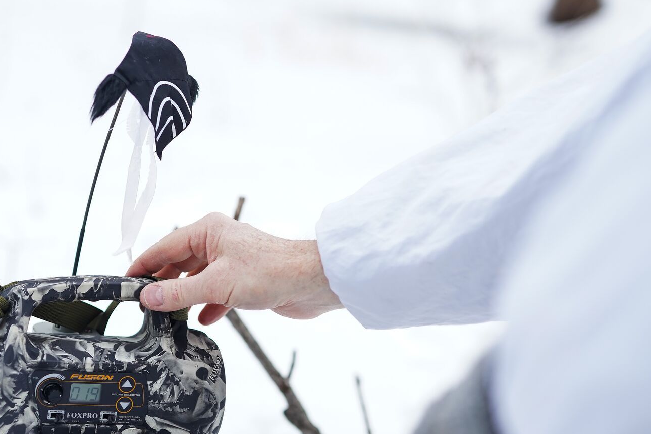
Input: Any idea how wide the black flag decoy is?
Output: 9.1 cm.
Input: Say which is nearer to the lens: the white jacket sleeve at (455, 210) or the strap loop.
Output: The white jacket sleeve.
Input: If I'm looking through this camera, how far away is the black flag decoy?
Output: 76.4 cm.
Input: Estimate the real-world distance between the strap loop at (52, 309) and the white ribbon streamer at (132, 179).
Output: 12.8 cm.
